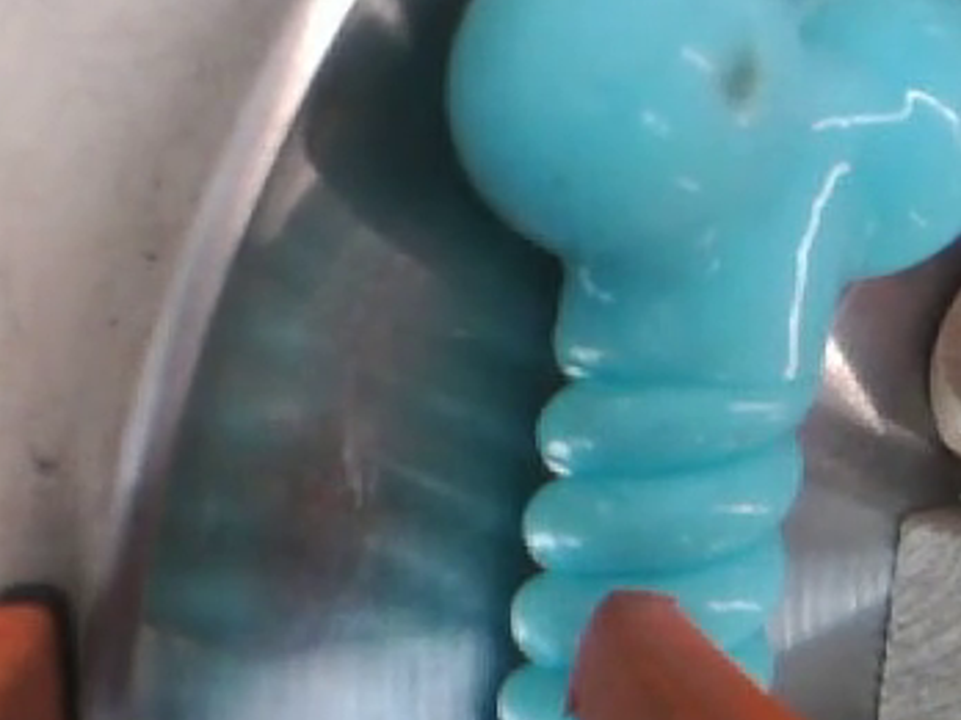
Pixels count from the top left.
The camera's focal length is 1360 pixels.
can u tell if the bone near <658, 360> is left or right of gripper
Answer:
right
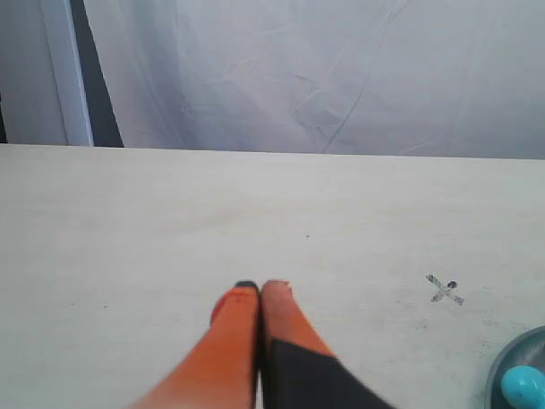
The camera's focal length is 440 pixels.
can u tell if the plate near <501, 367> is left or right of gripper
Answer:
right
